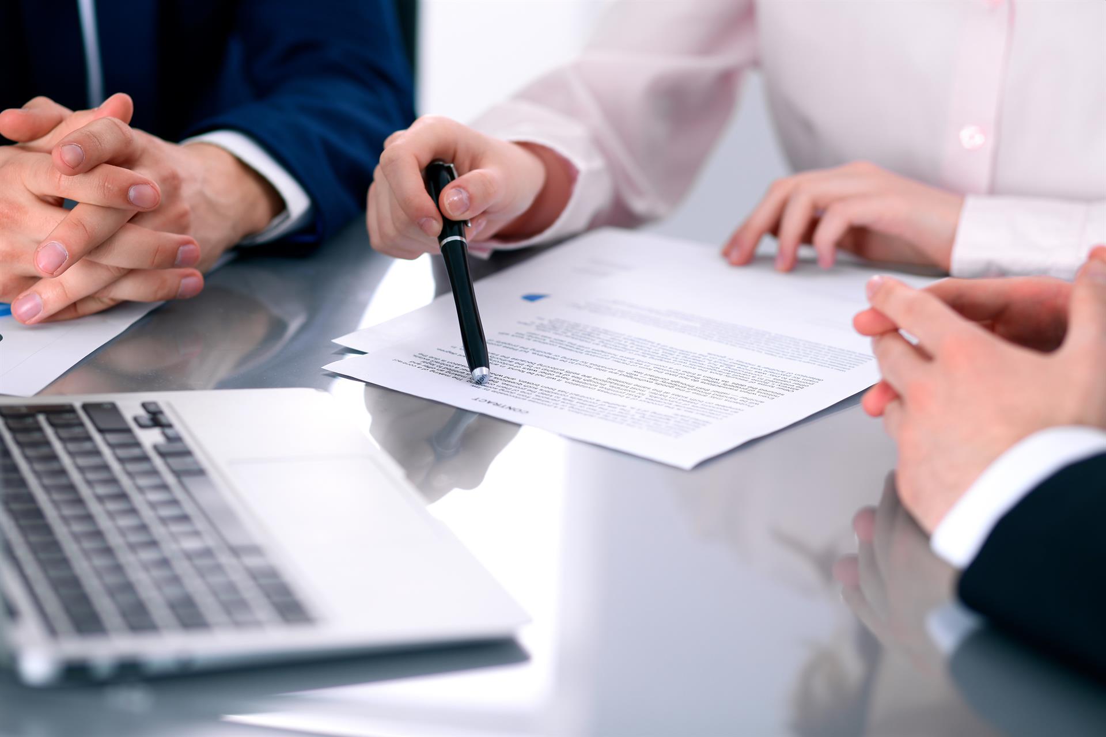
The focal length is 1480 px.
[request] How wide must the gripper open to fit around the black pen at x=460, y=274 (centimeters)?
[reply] About 1.1 cm across.
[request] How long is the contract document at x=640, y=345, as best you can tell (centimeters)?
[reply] around 33.2 cm
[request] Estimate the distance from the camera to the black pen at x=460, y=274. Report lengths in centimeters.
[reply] That's 80.2 cm.
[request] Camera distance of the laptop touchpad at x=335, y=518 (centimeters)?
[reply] 61.1 cm or so.
